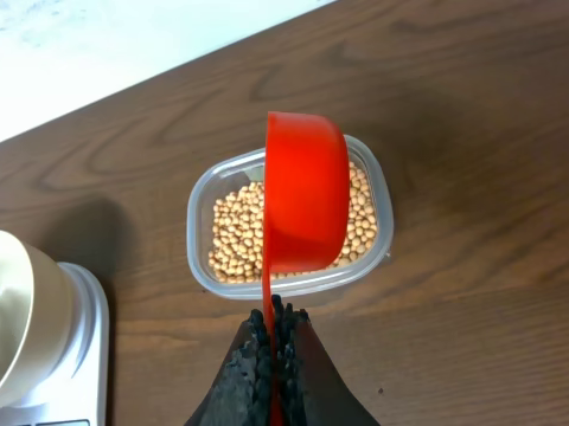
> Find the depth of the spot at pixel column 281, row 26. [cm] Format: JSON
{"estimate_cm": 46.0}
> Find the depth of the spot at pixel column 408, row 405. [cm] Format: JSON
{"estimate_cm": 28.6}
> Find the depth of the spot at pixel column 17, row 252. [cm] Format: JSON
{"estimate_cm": 35.2}
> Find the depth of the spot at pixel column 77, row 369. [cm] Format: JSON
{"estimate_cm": 35.8}
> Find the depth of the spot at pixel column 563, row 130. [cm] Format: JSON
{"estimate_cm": 31.9}
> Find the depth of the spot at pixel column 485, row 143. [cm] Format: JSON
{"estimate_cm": 33.5}
